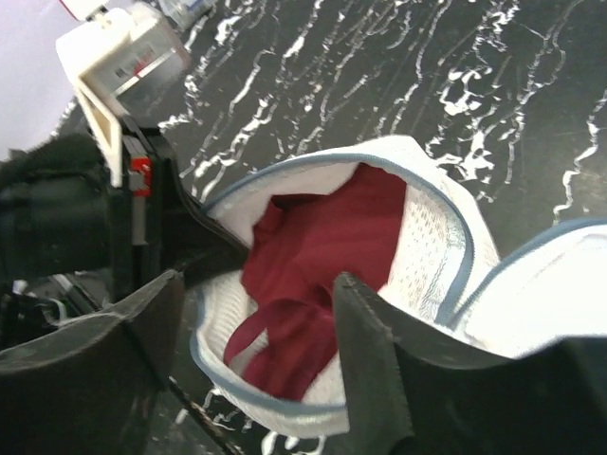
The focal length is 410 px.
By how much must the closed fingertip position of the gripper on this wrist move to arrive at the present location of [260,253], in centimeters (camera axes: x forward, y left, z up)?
(12.1, 1.1, 0.2)

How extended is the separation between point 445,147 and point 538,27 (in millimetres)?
112

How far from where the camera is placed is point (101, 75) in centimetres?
16.1

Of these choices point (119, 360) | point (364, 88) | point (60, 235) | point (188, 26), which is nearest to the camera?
point (119, 360)

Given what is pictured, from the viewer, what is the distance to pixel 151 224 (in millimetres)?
204

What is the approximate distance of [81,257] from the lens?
199 millimetres

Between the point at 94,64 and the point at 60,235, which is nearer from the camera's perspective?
the point at 94,64

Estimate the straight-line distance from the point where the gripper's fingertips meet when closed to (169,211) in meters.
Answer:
0.095

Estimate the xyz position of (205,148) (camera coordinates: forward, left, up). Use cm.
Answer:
(44.5, 10.8, 8.6)

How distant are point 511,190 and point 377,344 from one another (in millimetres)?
238

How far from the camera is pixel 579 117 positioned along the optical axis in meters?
0.283

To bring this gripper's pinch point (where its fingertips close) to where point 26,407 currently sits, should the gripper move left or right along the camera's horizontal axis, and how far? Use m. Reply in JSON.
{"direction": "left", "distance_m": 0.021}

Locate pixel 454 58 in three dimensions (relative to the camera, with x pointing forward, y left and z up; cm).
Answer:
(34.2, -12.2, 13.8)

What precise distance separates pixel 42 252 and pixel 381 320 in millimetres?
171

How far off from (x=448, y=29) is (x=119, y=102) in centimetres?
29.3

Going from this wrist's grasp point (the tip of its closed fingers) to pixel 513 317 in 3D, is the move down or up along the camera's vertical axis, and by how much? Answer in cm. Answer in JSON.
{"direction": "down", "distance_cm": 2.9}

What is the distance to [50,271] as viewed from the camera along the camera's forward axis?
19.5 cm

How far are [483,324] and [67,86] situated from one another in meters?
0.688

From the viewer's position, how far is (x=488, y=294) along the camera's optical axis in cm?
22.5

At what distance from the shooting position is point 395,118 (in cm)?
34.8

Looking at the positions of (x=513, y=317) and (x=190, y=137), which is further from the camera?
(x=190, y=137)

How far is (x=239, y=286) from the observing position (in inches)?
10.78

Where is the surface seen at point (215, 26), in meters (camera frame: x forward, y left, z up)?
(0.513, 0.111, 0.254)

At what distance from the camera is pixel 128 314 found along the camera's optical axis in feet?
0.319

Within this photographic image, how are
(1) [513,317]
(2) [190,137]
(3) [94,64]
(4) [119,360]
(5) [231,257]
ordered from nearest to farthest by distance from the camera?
(4) [119,360], (3) [94,64], (1) [513,317], (5) [231,257], (2) [190,137]

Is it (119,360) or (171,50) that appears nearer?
(119,360)

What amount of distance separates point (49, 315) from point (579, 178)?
0.493 metres
